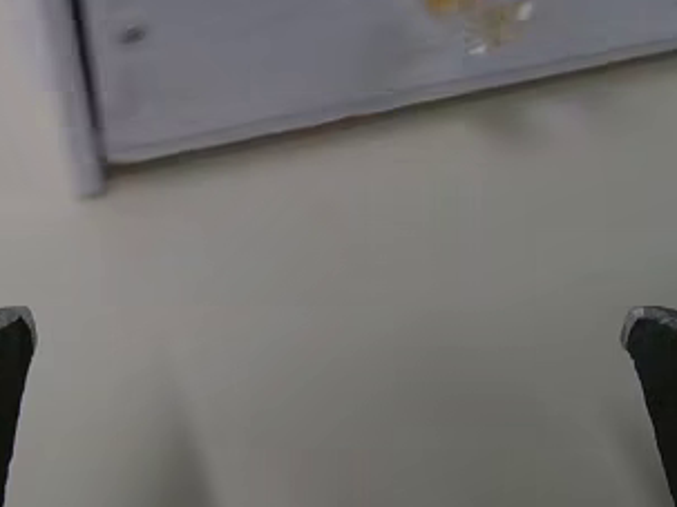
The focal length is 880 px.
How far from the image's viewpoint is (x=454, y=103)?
0.715ft

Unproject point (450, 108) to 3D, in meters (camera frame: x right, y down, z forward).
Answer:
(0.026, -0.035, 0.216)

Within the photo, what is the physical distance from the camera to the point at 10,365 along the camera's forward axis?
0.293 ft

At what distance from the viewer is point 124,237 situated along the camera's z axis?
180mm

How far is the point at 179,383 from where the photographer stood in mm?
147

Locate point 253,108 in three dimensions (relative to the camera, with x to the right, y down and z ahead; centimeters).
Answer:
(-1.8, -3.1, 18.5)

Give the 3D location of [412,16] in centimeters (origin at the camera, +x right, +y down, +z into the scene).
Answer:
(1.5, -4.9, 18.7)

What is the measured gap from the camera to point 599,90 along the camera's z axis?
0.225m

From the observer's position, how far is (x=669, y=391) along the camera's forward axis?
95mm

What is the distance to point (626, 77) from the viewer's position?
231 millimetres

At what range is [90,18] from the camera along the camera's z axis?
161mm

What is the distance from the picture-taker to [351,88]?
0.191 m
